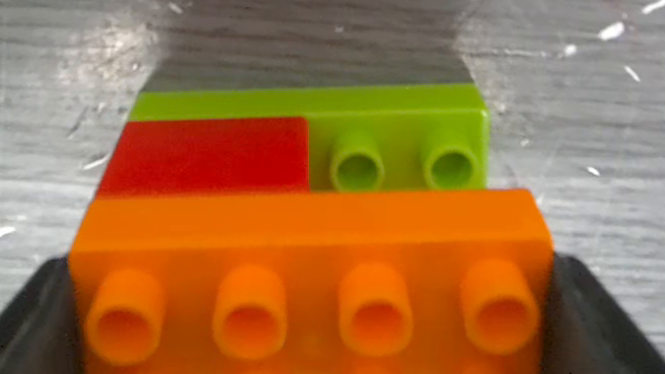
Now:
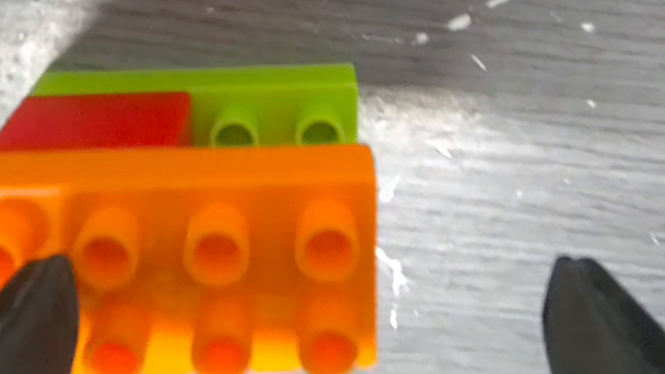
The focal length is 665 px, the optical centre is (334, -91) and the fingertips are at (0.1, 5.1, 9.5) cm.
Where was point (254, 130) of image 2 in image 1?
[379, 161]
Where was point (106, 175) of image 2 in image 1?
[241, 227]
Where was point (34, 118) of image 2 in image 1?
[141, 152]
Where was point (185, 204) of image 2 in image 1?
[336, 264]
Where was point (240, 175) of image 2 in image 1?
[394, 229]
